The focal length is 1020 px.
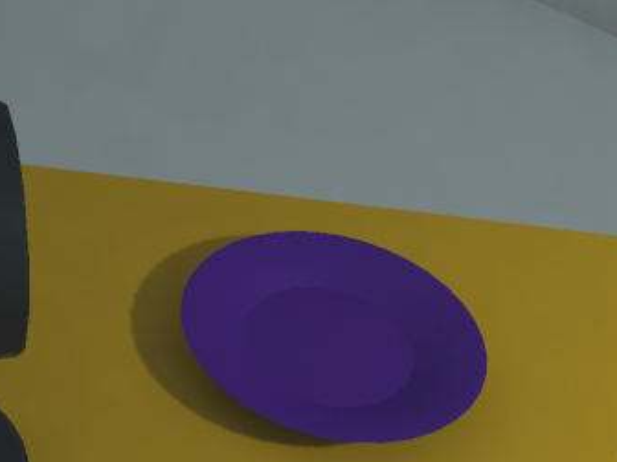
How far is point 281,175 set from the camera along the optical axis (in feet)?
7.111

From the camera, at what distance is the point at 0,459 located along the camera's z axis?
44.9 cm

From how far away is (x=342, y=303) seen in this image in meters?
0.629

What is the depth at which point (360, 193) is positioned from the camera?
216.3 centimetres

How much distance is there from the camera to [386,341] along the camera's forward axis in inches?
23.96

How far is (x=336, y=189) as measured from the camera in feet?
7.081

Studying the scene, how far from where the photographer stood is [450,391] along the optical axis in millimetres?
570
